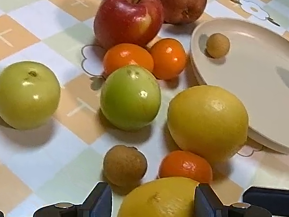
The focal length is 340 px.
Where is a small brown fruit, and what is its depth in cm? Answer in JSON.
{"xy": [124, 166], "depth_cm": 21.1}
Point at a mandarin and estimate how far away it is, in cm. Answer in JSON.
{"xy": [185, 167], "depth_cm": 21.7}
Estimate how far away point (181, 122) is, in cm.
23.8
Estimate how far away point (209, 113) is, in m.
0.229
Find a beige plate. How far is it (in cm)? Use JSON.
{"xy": [270, 104], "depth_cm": 33.8}
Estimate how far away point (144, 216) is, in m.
0.162
